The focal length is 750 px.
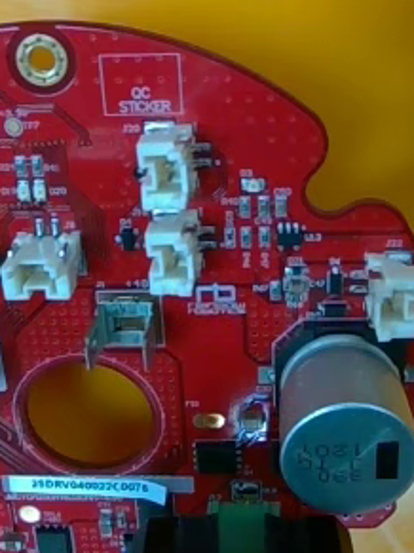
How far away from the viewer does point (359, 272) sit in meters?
0.094

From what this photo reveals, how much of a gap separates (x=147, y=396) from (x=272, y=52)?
0.165 feet

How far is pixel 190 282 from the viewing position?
0.300 feet

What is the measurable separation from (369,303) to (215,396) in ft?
0.083

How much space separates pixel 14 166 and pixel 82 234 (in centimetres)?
1.2

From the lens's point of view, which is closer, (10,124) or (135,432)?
(10,124)

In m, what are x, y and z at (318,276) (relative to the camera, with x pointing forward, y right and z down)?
(0.095, 0.014, 0.000)

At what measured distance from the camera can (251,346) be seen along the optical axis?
0.100 m

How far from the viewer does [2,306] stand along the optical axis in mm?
100

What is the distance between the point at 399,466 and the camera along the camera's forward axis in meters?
0.090

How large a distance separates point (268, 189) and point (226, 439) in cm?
3.7

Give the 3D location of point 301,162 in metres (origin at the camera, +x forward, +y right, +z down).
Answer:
(0.088, 0.011, -0.014)

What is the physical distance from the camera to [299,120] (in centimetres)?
8.6

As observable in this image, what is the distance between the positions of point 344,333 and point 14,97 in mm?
51

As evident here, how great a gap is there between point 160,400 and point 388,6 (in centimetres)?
6.2

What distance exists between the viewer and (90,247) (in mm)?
95

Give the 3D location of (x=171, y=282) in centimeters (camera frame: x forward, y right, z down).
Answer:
(9.1, -0.4, 0.1)

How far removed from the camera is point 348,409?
8.7 cm

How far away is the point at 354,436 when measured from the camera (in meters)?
0.088

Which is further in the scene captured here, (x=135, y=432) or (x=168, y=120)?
(x=135, y=432)
